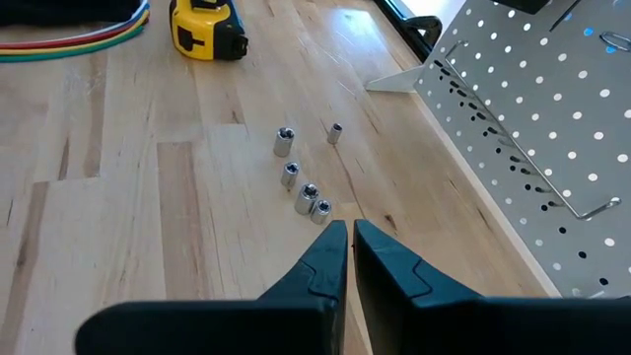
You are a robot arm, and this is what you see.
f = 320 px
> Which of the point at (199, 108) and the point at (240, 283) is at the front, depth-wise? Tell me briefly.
I'd say the point at (240, 283).
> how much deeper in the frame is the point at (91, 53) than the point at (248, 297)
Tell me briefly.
I'd say 10.8 cm.
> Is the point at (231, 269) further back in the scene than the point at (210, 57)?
Nope.
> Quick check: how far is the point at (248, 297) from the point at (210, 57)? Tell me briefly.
approx 28.5 cm
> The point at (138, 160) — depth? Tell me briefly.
Roughly 28.0 cm from the viewpoint.
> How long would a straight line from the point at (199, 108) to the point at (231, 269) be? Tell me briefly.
I get 18.0 cm.
